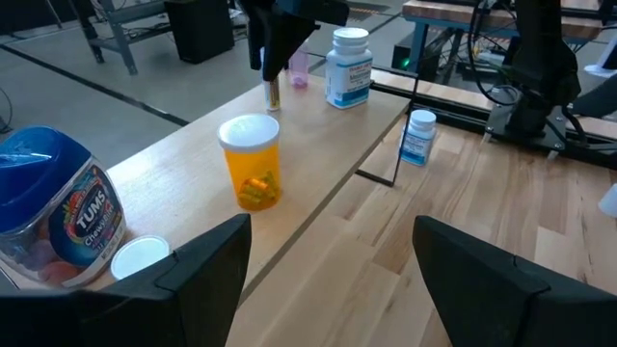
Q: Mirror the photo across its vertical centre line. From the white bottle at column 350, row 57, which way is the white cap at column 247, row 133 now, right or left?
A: right
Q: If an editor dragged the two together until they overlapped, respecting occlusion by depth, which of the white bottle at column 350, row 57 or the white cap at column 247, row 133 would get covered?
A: the white bottle
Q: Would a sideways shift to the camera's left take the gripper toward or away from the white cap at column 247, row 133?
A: toward
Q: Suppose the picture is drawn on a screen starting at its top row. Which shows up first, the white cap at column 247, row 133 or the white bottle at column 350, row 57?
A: the white bottle
